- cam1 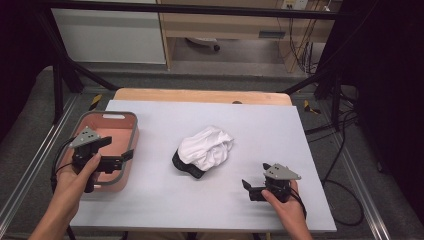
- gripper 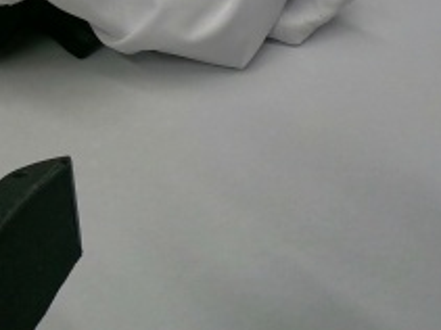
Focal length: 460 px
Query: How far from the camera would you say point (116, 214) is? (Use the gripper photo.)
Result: 15.4cm
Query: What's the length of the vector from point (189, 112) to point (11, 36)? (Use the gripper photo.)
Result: 8.8cm
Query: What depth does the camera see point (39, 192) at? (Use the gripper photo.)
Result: 7.7cm
